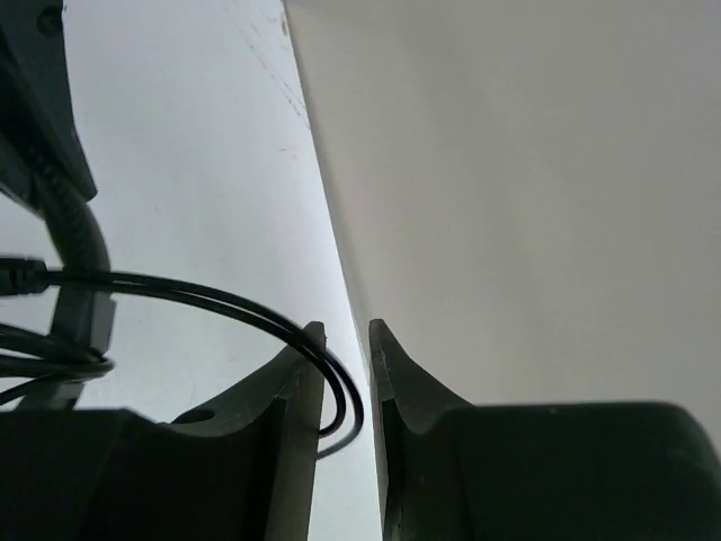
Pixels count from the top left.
which of the point at column 160, row 274 and the point at column 510, row 450 does the camera see from farther away The point at column 160, row 274
which of the point at column 21, row 34 and the point at column 96, row 105 does the camera see from farther away The point at column 96, row 105
which of the point at column 470, row 163 and the point at column 559, row 47 does the camera see from farther away The point at column 470, row 163
